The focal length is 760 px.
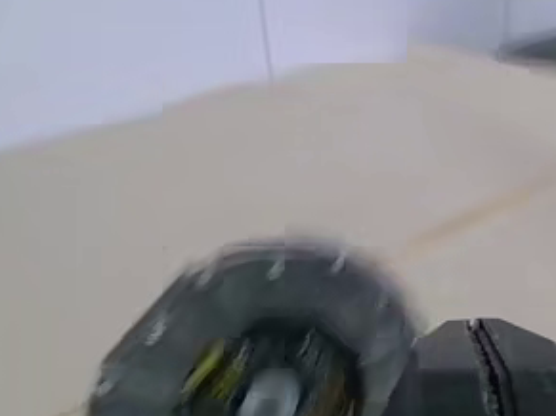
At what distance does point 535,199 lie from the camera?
47.2cm

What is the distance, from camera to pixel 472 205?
18.80 inches

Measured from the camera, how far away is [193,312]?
154mm

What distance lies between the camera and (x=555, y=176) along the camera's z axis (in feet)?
1.669

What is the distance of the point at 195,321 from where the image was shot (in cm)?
15.5
